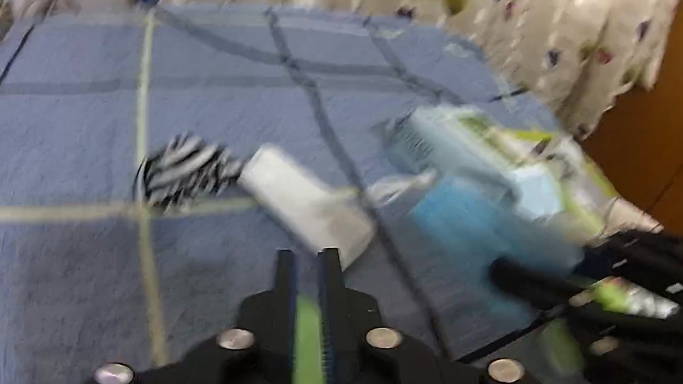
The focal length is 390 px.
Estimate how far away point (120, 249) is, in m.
0.23
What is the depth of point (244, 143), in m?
0.33
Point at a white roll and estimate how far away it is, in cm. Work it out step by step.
Pixel: (307, 202)
Opposite edges: (252, 157), (363, 251)
Apparent size = sqrt((363 - 252)^2 + (251 - 157)^2) = 145 px
True size: about 10.2 cm
Distance = focal length * true size / apparent size = 390 * 10.2 / 145 = 27.4 cm
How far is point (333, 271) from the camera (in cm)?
10.2
